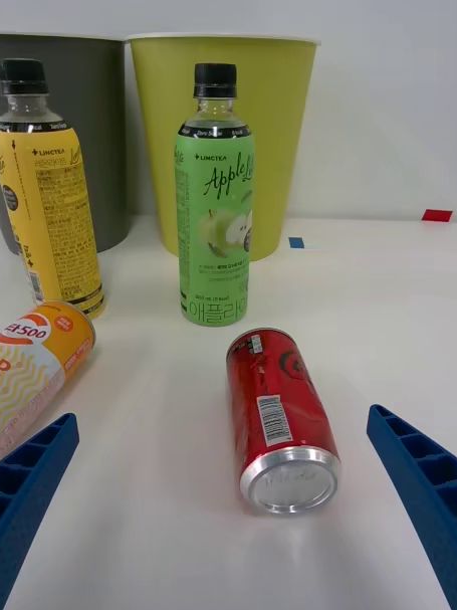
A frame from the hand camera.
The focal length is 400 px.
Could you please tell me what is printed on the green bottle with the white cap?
The green bottle's cap is actually black, and its label reads "LINGTEA" and "Apple".
Estimate how far from the lens the light green bin near (275, 125) is. No need to be exact. Use a full sentence.
From the lens, the light green bin near (275, 125) is about 16 inches away.
Estimate the camera's range to the red can near (279, 418). No need to be exact. Use a full sentence.
The estimated depth of the red can near (279, 418) from the camera is 8 inches.
Please report the distance between the lens and the green bottle near (216, 213). No need to be exact. Use a full sentence.
The green bottle near (216, 213) appears at a camera distance of 12 inches.
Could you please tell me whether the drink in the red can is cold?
I'm afraid I can't tell the red can's temperature from a photo.
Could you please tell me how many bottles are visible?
Two bottles.
The gray bin near (96, 105): how much farther than the spot at pixel (202, 144)? No need to be exact. Use a full sentence.
The extra depth of the gray bin near (96, 105) over the spot at pixel (202, 144) is 5 inches.
